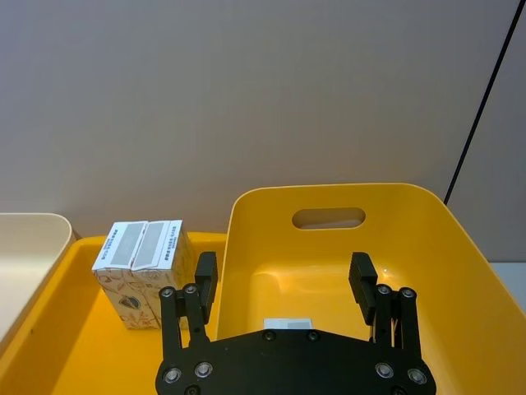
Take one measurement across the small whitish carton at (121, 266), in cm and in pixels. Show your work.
Physical span ≈ 11.0 cm
Edges: (116, 222), (128, 328)
Span in pixels = √((128 − 116)² + (328 − 222)²) = 107 px
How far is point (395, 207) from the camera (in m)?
0.347
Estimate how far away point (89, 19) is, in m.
0.249
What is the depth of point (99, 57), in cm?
26.6
